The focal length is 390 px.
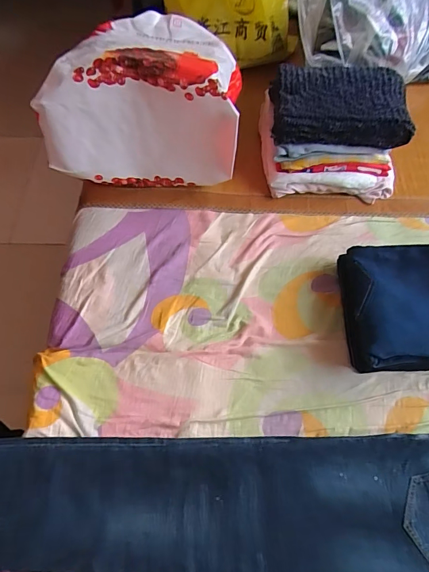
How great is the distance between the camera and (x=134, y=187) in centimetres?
88.8

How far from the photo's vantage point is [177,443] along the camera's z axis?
2.083ft

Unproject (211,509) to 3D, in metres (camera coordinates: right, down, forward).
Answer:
(-0.004, 0.341, 0.593)

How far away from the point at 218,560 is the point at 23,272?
127.0 cm

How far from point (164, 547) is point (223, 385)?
0.258 metres

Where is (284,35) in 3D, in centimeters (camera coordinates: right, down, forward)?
(18.5, -66.3, 102.9)

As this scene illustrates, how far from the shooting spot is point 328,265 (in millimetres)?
821

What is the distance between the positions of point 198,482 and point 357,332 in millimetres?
366

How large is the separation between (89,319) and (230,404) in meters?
0.310

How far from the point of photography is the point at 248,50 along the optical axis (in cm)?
101.9

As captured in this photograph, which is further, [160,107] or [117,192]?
[117,192]

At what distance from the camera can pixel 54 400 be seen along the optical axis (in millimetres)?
660

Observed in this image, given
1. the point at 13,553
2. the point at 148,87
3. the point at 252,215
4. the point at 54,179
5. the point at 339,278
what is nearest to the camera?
the point at 13,553

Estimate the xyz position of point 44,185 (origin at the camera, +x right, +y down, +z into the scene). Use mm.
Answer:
(-710, -419, 1624)

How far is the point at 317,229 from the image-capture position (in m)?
0.866

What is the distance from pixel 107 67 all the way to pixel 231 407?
64.1cm

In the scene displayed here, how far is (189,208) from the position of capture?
34.53 inches

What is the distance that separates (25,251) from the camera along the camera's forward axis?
1497 millimetres

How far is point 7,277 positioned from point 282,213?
1.132 metres

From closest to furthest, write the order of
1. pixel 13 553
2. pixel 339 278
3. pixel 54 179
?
1. pixel 13 553
2. pixel 339 278
3. pixel 54 179

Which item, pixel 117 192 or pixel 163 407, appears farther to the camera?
pixel 117 192

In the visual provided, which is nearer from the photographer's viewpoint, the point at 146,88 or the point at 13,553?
the point at 13,553

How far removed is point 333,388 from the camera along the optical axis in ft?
2.300
